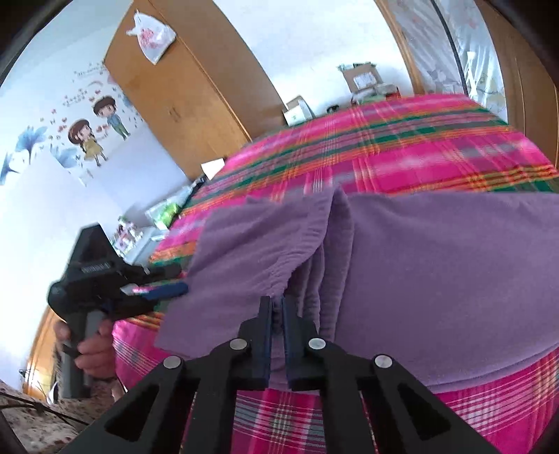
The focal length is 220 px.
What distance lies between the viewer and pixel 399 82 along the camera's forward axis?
2.840ft

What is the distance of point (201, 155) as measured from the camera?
4.547 feet

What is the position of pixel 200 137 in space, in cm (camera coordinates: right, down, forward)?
(-51.2, -71.8, 123.9)

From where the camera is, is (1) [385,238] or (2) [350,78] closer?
(1) [385,238]

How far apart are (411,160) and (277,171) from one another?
242mm

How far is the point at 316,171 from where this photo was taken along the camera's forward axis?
32.3 cm

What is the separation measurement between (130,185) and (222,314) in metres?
1.607

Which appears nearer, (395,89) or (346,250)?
(346,250)

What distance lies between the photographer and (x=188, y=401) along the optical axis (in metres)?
0.059

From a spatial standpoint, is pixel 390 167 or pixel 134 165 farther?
pixel 134 165

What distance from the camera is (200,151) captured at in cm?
135.4

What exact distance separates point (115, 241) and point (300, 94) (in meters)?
1.630

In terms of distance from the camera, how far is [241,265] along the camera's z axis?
0.216 m

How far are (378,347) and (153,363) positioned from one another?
0.852ft

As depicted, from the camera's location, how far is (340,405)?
0.047m

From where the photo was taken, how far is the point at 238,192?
0.411 m

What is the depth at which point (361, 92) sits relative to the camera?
952 mm

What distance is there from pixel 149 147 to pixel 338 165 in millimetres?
1680

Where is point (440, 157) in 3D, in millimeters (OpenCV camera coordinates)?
(216, -116, 206)

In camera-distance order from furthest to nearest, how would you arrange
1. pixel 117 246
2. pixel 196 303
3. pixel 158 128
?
1. pixel 158 128
2. pixel 117 246
3. pixel 196 303

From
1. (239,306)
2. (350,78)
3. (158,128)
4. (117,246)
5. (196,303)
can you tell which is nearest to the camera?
(239,306)

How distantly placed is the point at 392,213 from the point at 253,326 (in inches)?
5.96

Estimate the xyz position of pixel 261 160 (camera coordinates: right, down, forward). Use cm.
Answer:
(-3.7, -19.9, 47.9)
